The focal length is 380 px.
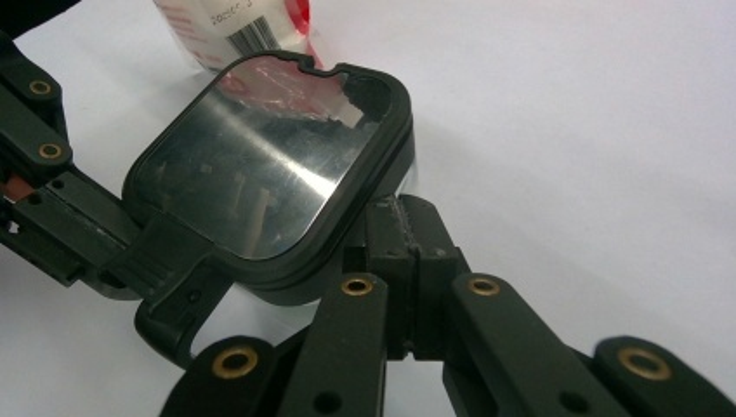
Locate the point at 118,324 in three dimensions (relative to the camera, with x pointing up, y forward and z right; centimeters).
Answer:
(-5.7, 18.6, -12.3)

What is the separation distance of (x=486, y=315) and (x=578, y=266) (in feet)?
0.370

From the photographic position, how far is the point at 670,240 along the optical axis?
151 millimetres

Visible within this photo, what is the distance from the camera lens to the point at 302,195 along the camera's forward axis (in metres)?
0.121

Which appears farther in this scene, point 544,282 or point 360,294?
point 544,282

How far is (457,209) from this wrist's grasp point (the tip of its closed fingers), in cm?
7.6

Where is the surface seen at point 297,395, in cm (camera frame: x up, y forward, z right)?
(-2.4, 4.8, -0.9)

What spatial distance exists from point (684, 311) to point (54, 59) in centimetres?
49.3

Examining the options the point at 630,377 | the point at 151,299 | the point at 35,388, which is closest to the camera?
the point at 630,377

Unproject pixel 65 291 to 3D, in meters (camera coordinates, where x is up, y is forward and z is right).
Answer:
(-0.045, 0.204, -0.164)

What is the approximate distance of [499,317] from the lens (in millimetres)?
63

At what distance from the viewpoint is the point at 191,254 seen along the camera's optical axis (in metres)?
0.114

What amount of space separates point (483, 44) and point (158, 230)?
8.47 inches

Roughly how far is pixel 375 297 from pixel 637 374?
0.041 meters

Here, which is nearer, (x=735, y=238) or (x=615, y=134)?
(x=735, y=238)

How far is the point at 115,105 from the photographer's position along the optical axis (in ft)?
0.942

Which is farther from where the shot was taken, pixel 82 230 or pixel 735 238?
pixel 735 238

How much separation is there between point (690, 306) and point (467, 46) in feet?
0.595

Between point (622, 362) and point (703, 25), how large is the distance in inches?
9.64

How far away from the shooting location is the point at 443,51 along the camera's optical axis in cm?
24.2

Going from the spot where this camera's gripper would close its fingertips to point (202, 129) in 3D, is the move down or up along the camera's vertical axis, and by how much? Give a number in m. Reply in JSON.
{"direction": "up", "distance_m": 0.037}

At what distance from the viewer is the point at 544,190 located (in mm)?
175

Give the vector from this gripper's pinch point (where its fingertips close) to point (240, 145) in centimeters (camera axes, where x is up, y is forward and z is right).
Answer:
(3.1, 2.0, -5.3)

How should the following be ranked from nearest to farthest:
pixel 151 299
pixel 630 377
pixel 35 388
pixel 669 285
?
pixel 630 377
pixel 151 299
pixel 669 285
pixel 35 388

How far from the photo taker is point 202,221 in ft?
0.390

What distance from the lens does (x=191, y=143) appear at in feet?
0.441

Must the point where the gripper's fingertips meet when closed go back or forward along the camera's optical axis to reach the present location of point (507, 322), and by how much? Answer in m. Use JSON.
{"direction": "back", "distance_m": 0.051}
